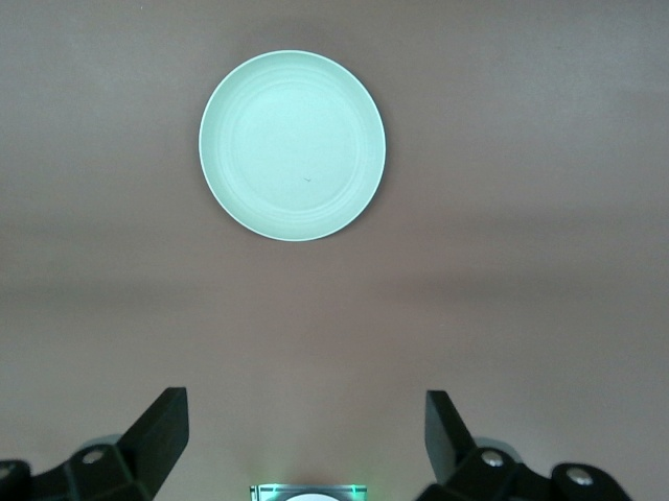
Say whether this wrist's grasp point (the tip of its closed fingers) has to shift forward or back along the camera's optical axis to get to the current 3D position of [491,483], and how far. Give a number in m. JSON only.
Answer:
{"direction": "back", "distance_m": 0.069}

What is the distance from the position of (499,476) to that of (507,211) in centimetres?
49.0

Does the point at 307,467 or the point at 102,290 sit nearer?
the point at 102,290

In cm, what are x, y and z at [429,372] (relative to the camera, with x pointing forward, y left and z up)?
(60.7, -13.8, -18.1)

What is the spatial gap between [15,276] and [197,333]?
26.2cm

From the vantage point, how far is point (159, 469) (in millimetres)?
126

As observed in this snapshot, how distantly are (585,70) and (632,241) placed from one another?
23.9 cm

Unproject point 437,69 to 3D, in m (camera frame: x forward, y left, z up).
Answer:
(0.487, -0.121, 0.222)

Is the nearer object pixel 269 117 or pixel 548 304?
pixel 269 117

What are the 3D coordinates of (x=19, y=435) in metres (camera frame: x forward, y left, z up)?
(0.636, 0.504, -0.292)

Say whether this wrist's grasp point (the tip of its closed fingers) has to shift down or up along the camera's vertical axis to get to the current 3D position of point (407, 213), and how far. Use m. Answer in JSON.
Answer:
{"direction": "up", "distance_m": 0.111}

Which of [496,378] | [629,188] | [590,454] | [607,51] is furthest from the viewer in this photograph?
[590,454]

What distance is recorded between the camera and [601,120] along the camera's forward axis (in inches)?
19.87

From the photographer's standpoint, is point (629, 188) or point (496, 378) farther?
point (496, 378)

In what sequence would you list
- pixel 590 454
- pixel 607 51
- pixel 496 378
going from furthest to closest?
pixel 590 454 > pixel 496 378 > pixel 607 51

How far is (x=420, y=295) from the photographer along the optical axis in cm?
57.1

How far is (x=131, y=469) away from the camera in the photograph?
0.112m

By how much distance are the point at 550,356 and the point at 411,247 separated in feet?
0.904

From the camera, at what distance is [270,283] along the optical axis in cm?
56.4

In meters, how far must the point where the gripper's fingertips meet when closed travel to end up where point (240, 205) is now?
0.391

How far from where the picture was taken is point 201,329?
58.4 centimetres

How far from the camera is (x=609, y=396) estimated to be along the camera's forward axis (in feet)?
2.038

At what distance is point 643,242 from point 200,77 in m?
0.623

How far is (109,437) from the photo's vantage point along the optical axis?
0.639 meters

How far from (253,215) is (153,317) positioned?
8.61 inches

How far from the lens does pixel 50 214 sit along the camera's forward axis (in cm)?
53.5

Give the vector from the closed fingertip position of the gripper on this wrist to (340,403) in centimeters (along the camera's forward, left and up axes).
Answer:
(45.9, -1.6, -17.4)
